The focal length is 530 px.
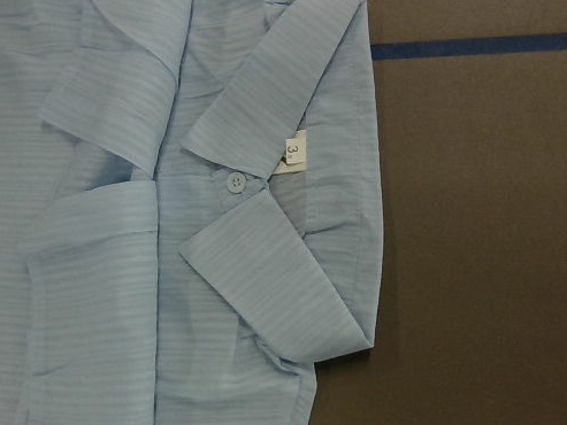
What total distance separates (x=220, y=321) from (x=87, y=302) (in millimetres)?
82

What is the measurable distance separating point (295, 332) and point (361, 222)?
70 mm

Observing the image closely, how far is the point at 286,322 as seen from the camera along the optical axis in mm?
284

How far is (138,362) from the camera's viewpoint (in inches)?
11.66

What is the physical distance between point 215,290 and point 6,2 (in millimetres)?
260

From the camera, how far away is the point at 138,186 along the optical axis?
1.015 ft

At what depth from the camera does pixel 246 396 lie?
284 mm

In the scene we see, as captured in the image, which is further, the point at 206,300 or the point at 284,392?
the point at 206,300

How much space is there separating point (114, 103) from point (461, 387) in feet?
0.845

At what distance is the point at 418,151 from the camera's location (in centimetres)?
29.7

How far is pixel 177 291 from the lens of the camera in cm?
30.8

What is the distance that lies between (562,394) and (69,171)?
305mm

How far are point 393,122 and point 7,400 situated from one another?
0.919 ft

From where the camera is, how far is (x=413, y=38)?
1.024 ft

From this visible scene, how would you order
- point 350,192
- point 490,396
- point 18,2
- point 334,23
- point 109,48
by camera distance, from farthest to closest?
1. point 18,2
2. point 109,48
3. point 334,23
4. point 350,192
5. point 490,396

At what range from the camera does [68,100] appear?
0.345m

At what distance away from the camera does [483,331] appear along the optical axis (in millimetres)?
269

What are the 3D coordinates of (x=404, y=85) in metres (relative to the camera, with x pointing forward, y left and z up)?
(0.307, -0.069, 0.072)

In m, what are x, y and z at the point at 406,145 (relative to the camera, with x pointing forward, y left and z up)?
(0.299, -0.068, 0.037)

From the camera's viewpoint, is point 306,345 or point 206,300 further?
point 206,300

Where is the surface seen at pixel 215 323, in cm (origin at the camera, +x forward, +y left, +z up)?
(29.7, 3.8, -6.3)

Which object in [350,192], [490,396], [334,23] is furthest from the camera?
[334,23]

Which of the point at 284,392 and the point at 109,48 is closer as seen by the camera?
the point at 284,392
